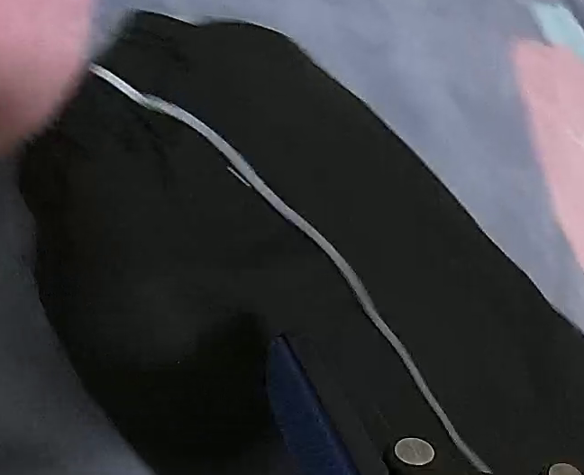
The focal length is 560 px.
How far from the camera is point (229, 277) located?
0.527ft

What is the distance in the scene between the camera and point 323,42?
0.771ft

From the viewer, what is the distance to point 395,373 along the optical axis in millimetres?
194

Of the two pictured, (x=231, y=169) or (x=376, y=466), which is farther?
(x=231, y=169)

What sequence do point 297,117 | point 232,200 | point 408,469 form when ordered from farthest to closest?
point 297,117, point 232,200, point 408,469

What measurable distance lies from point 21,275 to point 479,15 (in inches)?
13.33

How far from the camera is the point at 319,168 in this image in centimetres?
19.6

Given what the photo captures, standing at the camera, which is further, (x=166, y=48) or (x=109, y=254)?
(x=166, y=48)

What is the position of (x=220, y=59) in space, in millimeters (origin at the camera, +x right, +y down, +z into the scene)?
(-23, -60, 183)

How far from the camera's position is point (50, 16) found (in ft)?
0.515

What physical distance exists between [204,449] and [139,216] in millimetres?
69

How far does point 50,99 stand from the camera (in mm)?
149

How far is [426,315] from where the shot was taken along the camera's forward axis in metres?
0.212

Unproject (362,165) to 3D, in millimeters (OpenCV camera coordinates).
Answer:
(28, -27, 213)

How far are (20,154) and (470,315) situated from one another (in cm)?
18.6

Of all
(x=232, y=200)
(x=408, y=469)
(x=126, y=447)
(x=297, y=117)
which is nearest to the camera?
(x=408, y=469)

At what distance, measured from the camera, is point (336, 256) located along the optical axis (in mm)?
189

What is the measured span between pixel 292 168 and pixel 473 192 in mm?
131

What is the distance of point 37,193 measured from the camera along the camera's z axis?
0.137 m

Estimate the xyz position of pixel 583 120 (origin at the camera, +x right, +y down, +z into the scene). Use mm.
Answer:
(260, -90, 428)

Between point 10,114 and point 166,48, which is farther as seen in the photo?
point 166,48

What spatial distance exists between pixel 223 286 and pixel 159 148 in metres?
0.044

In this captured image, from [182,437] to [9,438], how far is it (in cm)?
4.7
